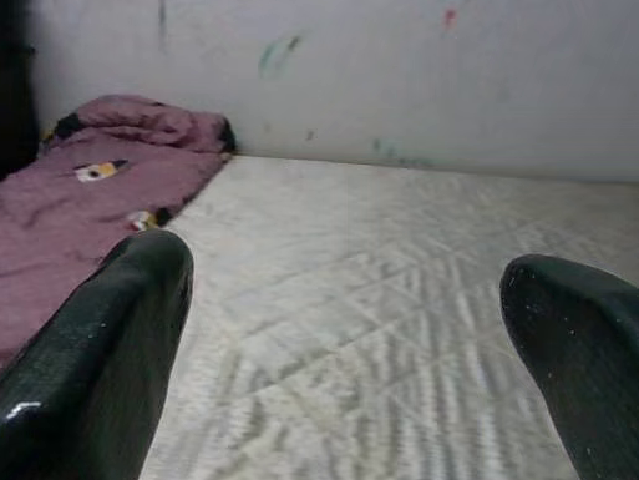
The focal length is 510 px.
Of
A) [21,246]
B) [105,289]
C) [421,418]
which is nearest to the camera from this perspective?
[105,289]

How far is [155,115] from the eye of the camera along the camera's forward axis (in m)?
1.282

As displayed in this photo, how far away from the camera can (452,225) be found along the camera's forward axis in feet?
3.394

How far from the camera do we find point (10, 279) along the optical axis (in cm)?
76.6

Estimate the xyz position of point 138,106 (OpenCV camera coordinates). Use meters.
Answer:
(-0.462, -0.341, 1.295)

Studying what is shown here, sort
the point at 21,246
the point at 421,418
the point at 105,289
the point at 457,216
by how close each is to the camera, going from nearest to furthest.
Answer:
the point at 105,289
the point at 421,418
the point at 21,246
the point at 457,216

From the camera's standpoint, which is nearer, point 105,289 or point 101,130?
point 105,289

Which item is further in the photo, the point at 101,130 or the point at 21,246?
the point at 101,130

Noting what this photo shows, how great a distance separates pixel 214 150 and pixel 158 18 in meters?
0.358

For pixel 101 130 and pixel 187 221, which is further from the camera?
pixel 101 130

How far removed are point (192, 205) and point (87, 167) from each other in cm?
28.6

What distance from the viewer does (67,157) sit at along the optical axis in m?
1.201

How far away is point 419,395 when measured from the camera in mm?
610

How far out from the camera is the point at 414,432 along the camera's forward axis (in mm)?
560

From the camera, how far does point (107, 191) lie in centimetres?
104.4

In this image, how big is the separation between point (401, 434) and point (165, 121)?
1004mm

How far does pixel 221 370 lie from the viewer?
632 mm

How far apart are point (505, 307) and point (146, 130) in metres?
1.309

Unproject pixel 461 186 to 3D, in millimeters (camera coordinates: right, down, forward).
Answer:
(346, -130, 1233)

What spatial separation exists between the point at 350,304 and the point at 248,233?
0.285 m

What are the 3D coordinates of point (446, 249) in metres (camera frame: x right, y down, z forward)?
(0.235, 0.019, 0.939)

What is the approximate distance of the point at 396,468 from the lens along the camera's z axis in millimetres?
518

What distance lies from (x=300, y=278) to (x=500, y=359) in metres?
0.327
